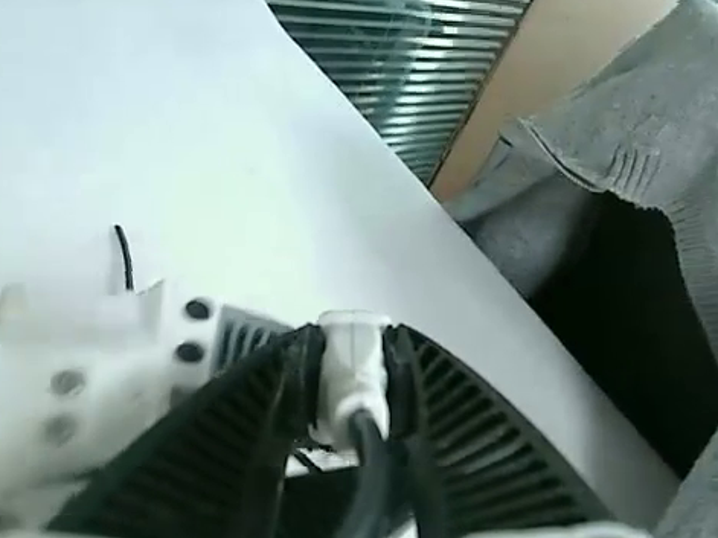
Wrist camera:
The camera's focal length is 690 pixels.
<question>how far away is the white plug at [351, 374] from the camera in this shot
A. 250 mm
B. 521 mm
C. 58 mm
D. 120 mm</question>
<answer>D</answer>
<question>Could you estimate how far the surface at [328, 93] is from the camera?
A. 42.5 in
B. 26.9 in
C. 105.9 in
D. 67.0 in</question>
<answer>B</answer>
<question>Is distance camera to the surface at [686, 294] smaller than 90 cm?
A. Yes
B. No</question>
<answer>A</answer>
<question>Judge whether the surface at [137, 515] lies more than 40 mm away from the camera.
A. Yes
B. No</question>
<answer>A</answer>
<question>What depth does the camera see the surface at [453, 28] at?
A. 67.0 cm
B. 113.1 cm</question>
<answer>B</answer>
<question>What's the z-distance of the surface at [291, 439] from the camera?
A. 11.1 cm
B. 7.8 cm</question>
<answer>A</answer>
